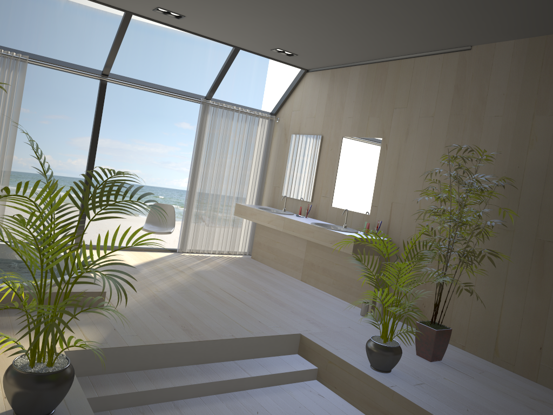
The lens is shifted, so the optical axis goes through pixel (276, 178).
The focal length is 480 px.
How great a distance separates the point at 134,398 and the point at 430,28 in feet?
12.2

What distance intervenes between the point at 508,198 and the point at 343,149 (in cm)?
218

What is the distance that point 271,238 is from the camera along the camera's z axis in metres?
6.59

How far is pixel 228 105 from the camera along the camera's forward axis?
264 inches

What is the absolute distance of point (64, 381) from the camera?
217 cm

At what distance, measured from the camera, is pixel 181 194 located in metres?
16.6

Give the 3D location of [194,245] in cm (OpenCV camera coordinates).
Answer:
(-112, 90, 653)

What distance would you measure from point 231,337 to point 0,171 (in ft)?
10.9

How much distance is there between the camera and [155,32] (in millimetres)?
15975

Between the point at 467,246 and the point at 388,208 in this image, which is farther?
the point at 388,208

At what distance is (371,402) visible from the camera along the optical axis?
3.25m

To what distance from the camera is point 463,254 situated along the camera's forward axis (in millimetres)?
3789

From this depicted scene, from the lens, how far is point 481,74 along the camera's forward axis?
4401 millimetres

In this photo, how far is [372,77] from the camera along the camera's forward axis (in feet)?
18.2

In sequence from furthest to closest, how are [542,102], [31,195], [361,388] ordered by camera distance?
[542,102]
[361,388]
[31,195]

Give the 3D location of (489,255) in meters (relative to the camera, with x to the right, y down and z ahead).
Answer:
(1.84, 0.66, 4.12)

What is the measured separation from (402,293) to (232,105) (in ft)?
11.4

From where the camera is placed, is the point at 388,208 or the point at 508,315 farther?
the point at 388,208

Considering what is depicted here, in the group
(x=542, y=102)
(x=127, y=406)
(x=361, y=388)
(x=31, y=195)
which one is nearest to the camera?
(x=31, y=195)

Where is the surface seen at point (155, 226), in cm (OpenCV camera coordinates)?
(-150, 59, 592)

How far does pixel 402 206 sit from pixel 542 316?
1.67 meters

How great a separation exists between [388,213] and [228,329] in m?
2.23

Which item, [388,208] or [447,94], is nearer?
[447,94]
